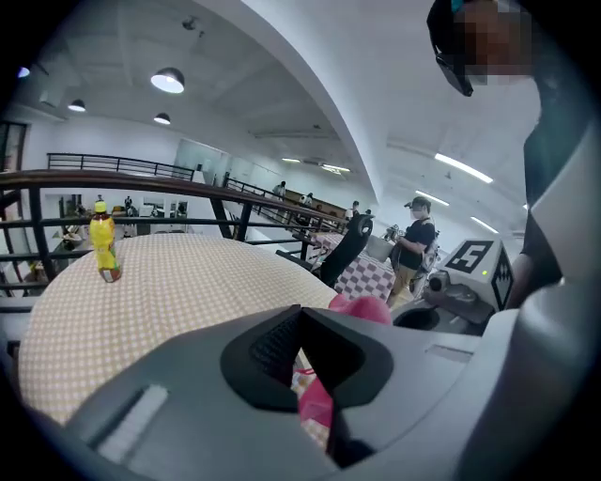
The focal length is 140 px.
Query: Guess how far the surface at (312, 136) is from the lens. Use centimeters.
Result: 507.3 centimeters
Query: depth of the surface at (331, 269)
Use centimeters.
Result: 114.0 centimeters
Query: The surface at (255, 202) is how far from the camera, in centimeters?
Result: 111.4 centimeters
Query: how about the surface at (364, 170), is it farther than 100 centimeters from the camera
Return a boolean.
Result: true
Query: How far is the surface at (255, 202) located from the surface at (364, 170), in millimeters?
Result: 3058 millimeters
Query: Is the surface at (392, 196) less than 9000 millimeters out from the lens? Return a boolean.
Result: true
